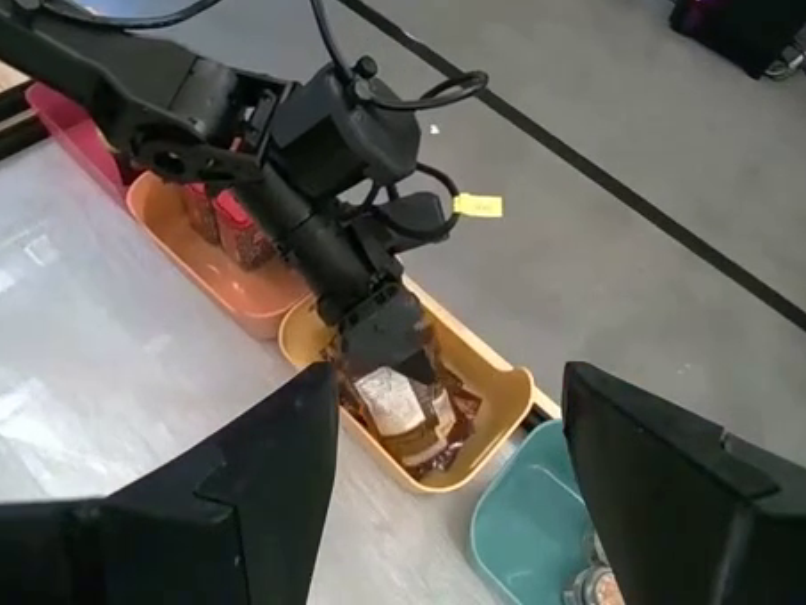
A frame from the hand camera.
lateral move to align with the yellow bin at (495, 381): right by 77 mm
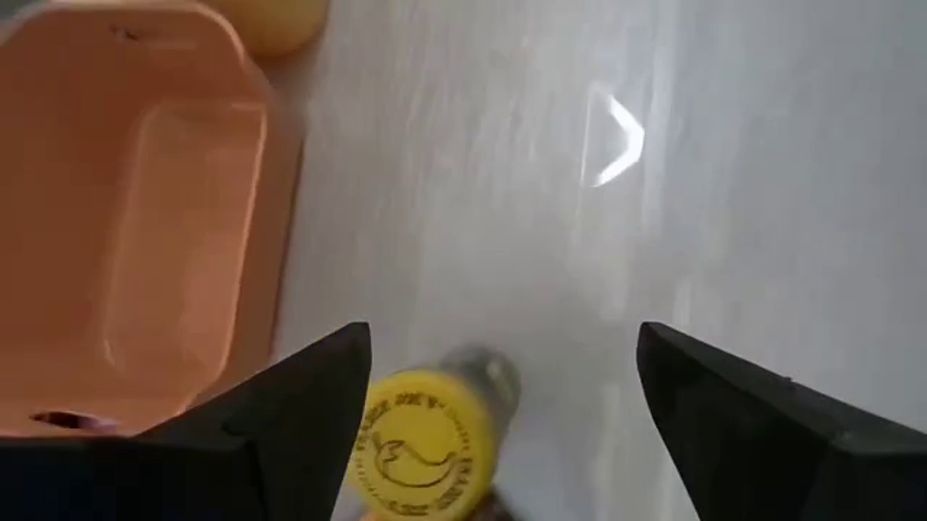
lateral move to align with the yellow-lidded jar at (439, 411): left by 19 mm
